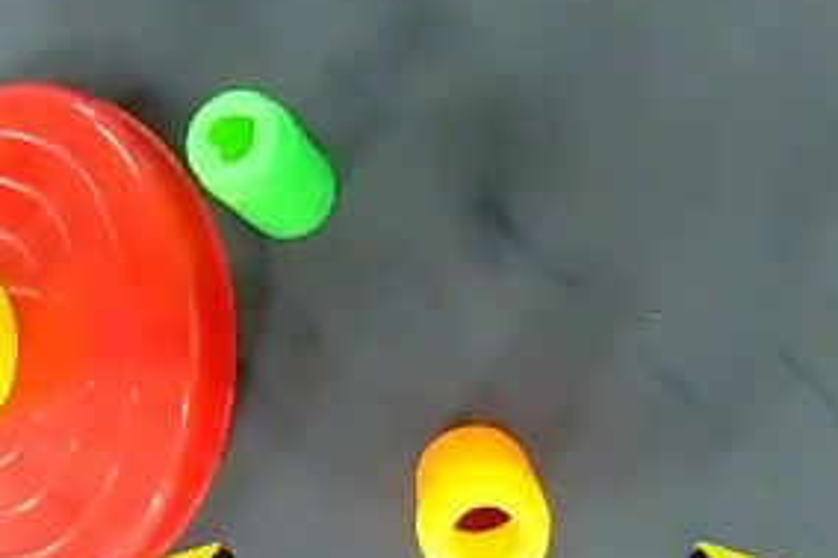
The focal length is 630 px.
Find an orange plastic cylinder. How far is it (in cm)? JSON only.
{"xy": [482, 518], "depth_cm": 12.8}
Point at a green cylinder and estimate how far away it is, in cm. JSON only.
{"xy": [255, 157], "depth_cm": 12.2}
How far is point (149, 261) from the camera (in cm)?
14.9
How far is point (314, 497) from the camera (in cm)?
17.2
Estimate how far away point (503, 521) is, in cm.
12.8
